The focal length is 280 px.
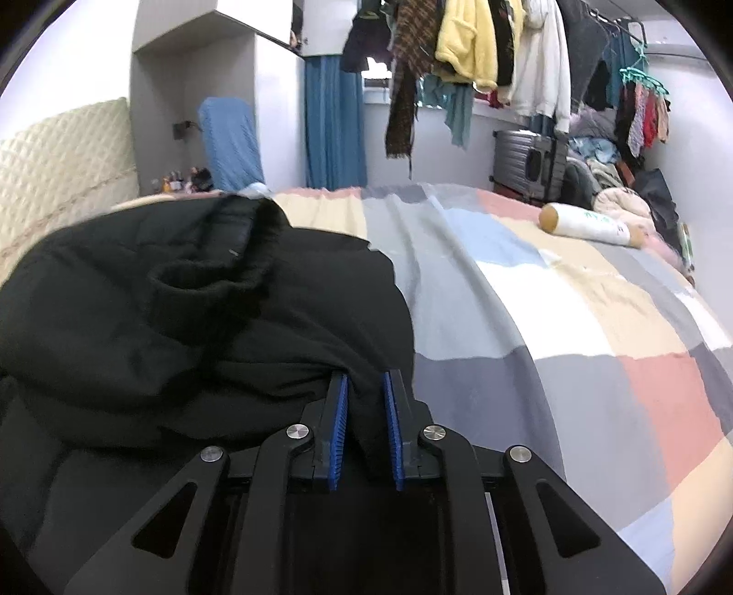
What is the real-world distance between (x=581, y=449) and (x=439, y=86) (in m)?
1.611

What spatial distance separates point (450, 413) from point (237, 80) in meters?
1.412

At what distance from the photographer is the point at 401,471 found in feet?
0.209

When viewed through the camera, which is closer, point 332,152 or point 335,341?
point 335,341

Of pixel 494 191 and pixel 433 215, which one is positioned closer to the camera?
pixel 433 215

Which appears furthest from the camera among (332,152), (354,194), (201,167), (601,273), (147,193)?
(332,152)

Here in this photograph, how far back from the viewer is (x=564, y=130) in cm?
73.8

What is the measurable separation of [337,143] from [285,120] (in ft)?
1.494

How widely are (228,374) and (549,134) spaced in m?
2.187

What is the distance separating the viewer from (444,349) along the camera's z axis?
235 mm

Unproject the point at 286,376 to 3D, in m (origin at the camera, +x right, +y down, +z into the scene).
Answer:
(-0.034, 0.031, 0.116)

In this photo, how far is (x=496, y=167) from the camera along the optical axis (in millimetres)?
1667

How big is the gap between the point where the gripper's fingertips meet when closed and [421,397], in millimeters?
84

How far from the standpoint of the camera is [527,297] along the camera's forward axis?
296 millimetres

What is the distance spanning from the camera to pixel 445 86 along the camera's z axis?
3.579 feet

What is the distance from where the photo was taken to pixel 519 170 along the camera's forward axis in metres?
1.360

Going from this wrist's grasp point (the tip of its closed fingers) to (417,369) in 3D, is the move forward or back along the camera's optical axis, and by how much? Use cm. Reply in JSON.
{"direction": "forward", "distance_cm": 8.9}

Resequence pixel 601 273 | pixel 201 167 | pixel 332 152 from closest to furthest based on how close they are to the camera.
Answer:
pixel 601 273 < pixel 201 167 < pixel 332 152

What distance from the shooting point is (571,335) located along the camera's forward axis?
24.2cm

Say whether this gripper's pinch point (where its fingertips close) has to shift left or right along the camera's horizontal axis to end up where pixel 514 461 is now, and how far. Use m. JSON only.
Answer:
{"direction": "right", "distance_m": 0.040}

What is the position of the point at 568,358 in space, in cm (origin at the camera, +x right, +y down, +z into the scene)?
(19.8, 5.1, 21.6)

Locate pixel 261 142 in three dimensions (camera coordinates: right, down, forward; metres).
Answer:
(-0.478, -0.762, 1.094)

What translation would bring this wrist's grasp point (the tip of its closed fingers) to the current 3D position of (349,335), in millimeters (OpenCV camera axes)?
(-8, -21, 11)

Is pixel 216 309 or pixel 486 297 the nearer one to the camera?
pixel 216 309

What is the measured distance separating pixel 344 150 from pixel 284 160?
1.633 feet

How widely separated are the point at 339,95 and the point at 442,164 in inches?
34.39

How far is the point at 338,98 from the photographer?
4.861ft
